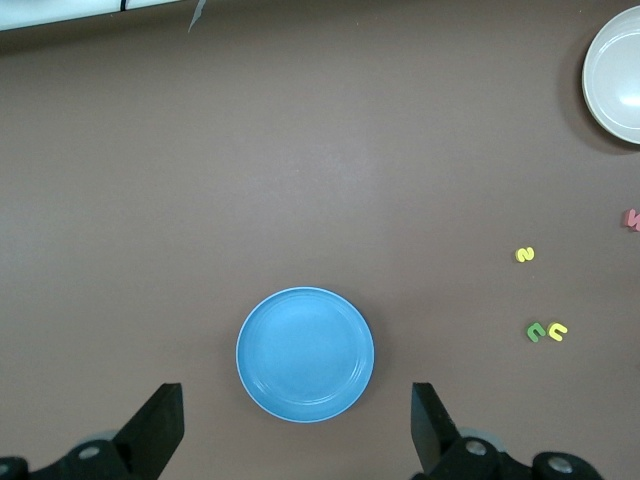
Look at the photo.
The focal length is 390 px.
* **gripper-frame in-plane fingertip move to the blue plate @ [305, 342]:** 2 cm to the left and 12 cm down.
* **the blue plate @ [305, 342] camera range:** 57 cm.
